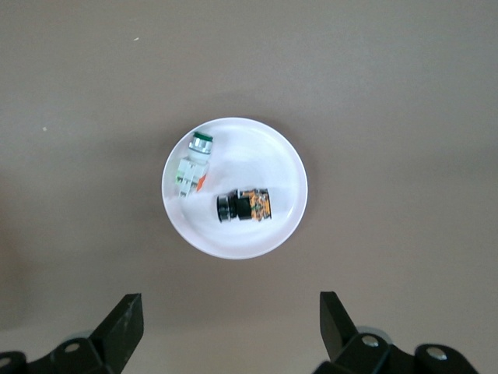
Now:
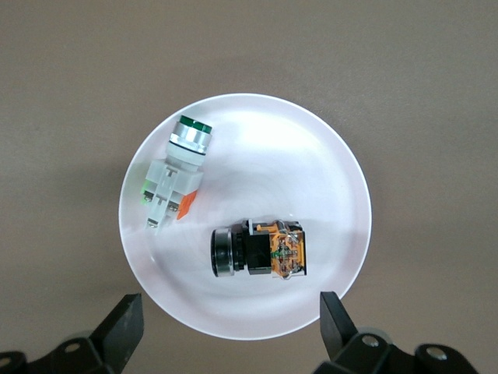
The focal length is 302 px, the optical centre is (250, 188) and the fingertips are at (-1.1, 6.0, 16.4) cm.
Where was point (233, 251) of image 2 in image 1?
[229, 207]
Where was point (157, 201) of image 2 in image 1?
[185, 182]
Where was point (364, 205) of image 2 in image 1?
[304, 178]
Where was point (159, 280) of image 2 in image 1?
[187, 227]
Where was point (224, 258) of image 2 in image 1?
[224, 212]
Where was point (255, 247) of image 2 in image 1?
[242, 205]
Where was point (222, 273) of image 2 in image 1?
[224, 221]
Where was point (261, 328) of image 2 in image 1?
[247, 251]
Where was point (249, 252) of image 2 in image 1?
[238, 207]
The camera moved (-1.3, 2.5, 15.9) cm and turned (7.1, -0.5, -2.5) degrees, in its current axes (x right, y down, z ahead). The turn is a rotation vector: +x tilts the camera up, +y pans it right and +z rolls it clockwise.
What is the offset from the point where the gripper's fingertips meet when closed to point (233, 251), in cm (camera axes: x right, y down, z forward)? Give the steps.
Match in image 1: (229, 207)
Lens distortion: small
Corrected for the turn = (229, 207) rotated by (-7.1, 0.5, 2.5) degrees = (230, 244)
Parallax in y = 244 − 251 = -7 px, too small to triangulate
Depth ≈ 21.2 cm
Right of the camera = (x − centre x) × depth ÷ focal length = (233 − 250) × 21.2 ÷ 302 = -1.2 cm
Down from the camera = (y − centre y) × depth ÷ focal length = (251 − 188) × 21.2 ÷ 302 = 4.4 cm
From the fingertips = (right, down, depth) − fingertips = (-1.2, 4.4, 21.2) − (-1.1, 6.0, 16.4) = (-0.1, -1.6, 4.8) cm
Would the fingertips close on that exact spot? no
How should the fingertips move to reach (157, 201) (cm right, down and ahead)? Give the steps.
Match in image 1: (185, 182)
Lens distortion: small
Corrected for the turn = (185, 182) rotated by (-7.1, 0.5, 2.5) degrees = (187, 217)
Parallax in x = 187 − 157 = 30 px
Pixels from centre = 187 − 250 = -63 px
Depth = (focal length × move right − pixels from centre × move ahead) ÷ parallax = (302 × (-1.3) − (-63) × 15.9) ÷ 30 = (-392.6 − (-1001.7)) ÷ 30 = 609.1 ÷ 30 = 20.3 cm
Right of the camera = (x − centre x) × depth ÷ focal length = (157 − 250) × 20.3 ÷ 302 = -6.3 cm
Down from the camera = (y − centre y) × depth ÷ focal length = (201 − 188) × 20.3 ÷ 302 = 0.9 cm
From the fingertips = (right, down, depth) − fingertips = (-6.3, 0.9, 20.3) − (-1.1, 6.0, 16.4) = (-5.2, -5.1, 3.9) cm
Would the fingertips close on that exact spot? no
